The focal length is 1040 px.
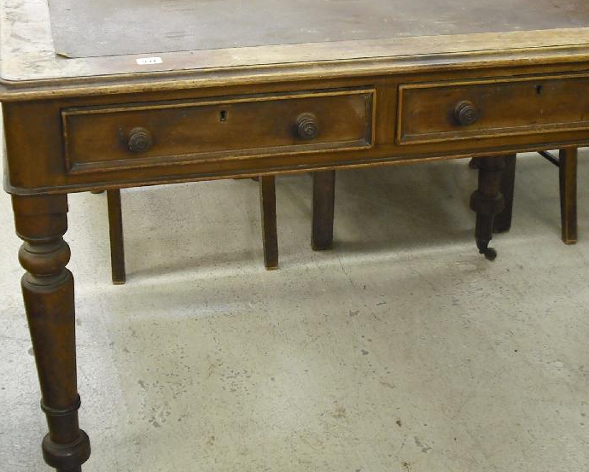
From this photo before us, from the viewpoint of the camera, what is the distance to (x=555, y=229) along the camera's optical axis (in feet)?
9.88

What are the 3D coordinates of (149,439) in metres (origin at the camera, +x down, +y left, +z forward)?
(0.44, 0.31, 2.24)

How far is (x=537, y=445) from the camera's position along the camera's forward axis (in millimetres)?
2218

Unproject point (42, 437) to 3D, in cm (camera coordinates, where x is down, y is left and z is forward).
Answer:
(43, 54, 226)

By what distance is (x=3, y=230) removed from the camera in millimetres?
2990

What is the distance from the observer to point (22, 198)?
1710mm

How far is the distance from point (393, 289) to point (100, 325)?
2.48 ft

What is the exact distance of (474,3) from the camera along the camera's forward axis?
1982 millimetres

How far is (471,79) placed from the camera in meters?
1.78

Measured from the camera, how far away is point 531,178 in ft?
10.9

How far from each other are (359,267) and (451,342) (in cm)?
39

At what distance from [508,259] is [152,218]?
103cm

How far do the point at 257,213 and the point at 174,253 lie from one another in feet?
1.04

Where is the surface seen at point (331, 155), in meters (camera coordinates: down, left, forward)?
(-0.14, -0.06, 1.81)

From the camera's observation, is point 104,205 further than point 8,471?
Yes

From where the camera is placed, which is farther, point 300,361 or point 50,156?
point 300,361

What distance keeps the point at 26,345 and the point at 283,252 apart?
75 cm

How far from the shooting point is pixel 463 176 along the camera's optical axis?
329 cm

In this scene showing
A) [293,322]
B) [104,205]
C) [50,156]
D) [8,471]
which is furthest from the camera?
[104,205]

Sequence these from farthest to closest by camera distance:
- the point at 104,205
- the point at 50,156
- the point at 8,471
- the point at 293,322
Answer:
the point at 104,205, the point at 293,322, the point at 8,471, the point at 50,156

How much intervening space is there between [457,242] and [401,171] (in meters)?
0.49

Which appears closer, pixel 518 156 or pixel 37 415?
pixel 37 415

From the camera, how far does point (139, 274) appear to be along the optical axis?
279 cm
